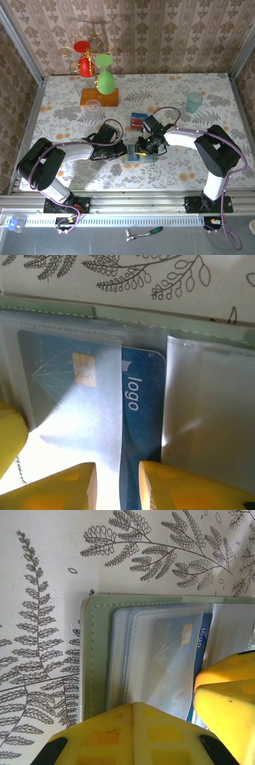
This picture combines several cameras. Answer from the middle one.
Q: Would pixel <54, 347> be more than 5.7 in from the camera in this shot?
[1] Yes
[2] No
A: [2] No
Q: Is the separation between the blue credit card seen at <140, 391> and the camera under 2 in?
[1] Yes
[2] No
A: [2] No
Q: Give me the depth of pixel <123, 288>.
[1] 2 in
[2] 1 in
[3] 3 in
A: [3] 3 in
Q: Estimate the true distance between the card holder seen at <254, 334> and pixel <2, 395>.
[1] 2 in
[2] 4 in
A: [2] 4 in
